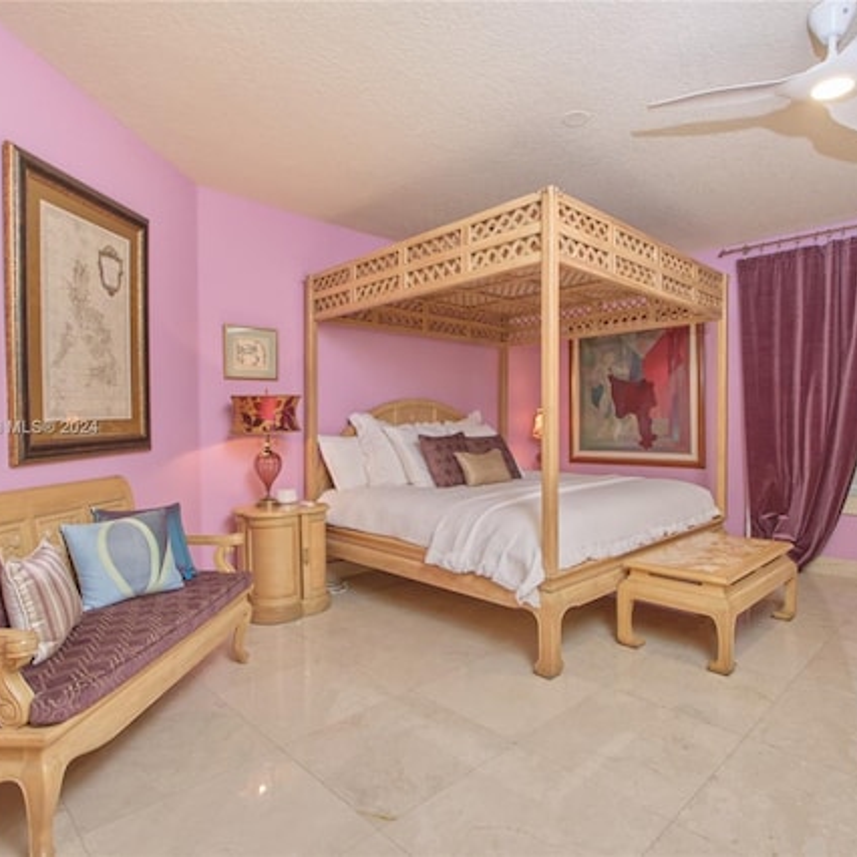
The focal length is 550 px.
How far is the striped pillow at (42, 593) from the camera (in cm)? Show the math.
Opposite edges: (13, 557), (46, 659)
True size ≈ 34.0 cm
Apparent size = √((46 - 13)² + (659 - 557)²) = 107 px
Distance = focal length · true size / apparent size = 550 · 34.0 / 107 = 174.8 cm
